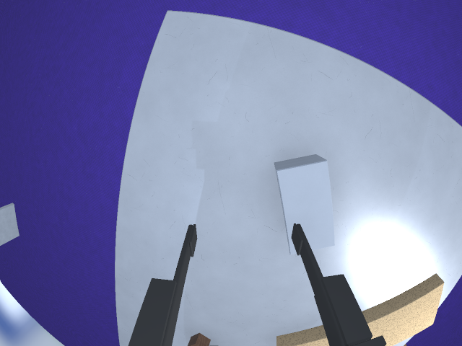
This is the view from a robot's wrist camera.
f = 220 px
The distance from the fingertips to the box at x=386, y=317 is 25.0 centimetres.
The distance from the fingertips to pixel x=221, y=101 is 11.9 centimetres.
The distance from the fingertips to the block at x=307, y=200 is 5.5 centimetres.
